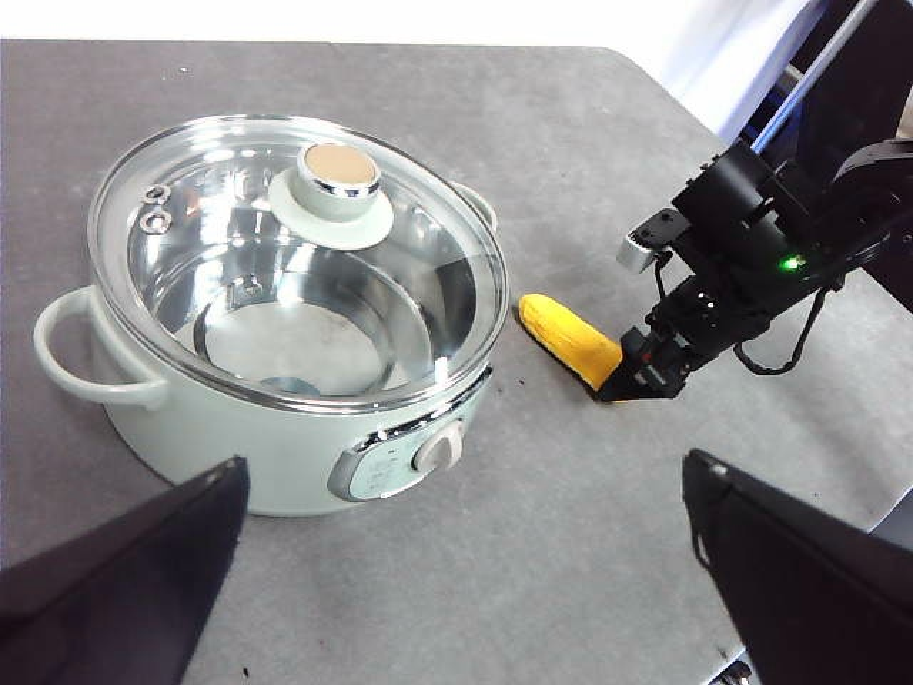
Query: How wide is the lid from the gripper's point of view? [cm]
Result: approximately 23.5 centimeters
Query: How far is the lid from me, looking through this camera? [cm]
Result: approximately 47.3 centimeters
